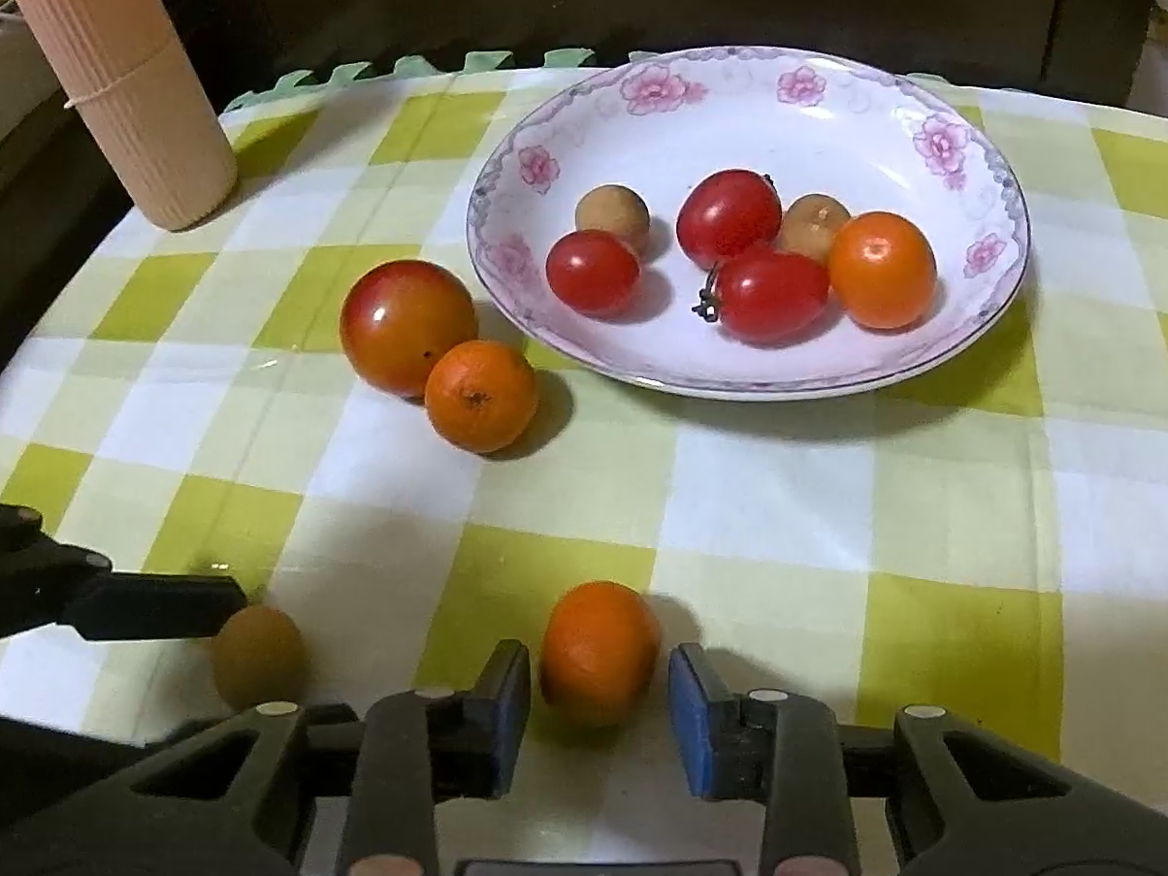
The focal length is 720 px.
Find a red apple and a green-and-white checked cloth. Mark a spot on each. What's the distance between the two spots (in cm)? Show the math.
Red apple: pixel (406, 324), depth ≈ 20.4 cm
Green-and-white checked cloth: pixel (929, 498), depth ≈ 18.5 cm
Gap across the image ≈ 15.7 cm
Depth gap = 20.4 - 18.5 = 1.9 cm
Straight-line distance = √(gap across the image² + depth gap²) = √(15.7² + 1.9²) = 15.8 cm
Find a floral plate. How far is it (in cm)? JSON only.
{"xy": [992, 206], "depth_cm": 19.9}
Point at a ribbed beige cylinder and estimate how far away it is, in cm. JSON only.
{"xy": [125, 72], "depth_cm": 22.4}
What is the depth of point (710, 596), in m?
0.184
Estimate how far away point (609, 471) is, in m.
0.206
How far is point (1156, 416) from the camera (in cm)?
18.1
